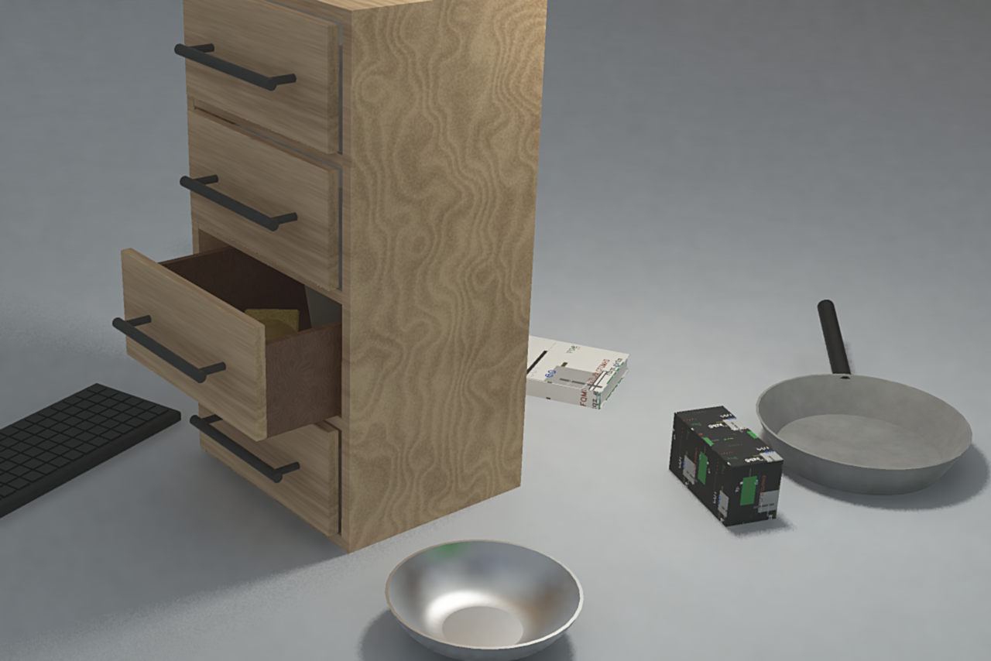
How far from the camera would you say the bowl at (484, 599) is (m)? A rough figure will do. Around 1.4 meters
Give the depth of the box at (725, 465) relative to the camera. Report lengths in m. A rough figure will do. Around 1.6 meters
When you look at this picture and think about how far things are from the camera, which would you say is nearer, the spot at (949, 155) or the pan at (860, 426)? The pan at (860, 426)
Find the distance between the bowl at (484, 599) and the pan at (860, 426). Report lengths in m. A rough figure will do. Around 0.6 meters
